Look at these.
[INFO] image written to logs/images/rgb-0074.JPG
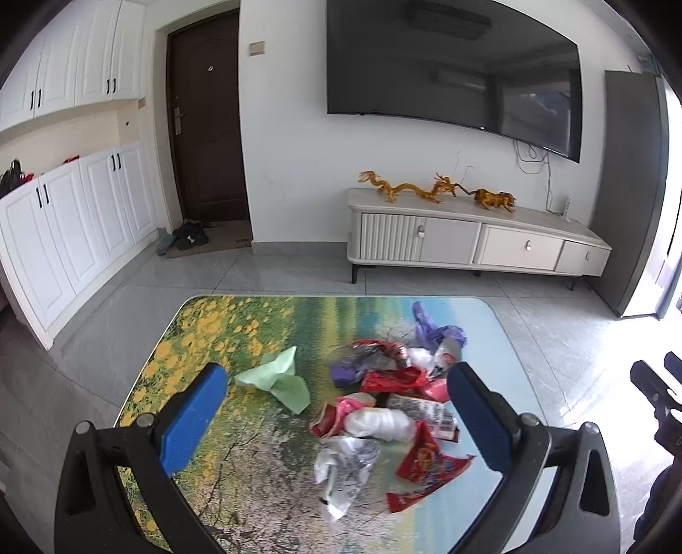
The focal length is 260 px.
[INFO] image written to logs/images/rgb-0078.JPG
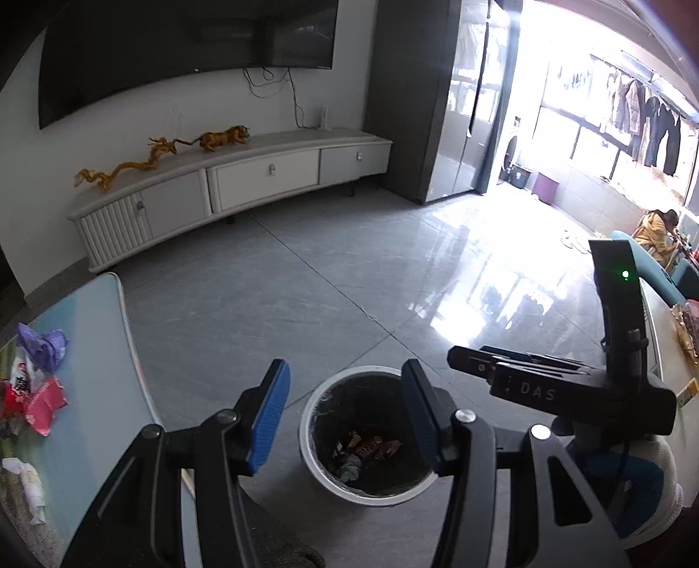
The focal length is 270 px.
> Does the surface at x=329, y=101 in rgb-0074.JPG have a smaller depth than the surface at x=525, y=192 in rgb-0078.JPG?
yes
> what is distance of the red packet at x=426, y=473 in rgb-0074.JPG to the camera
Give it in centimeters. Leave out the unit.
18.1
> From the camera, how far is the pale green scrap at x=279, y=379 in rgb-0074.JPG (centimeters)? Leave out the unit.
27.7
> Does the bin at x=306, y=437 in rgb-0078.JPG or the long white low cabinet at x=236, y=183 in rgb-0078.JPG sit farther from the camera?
long white low cabinet
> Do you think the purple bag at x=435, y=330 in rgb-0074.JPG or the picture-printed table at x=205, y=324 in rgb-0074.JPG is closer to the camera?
purple bag
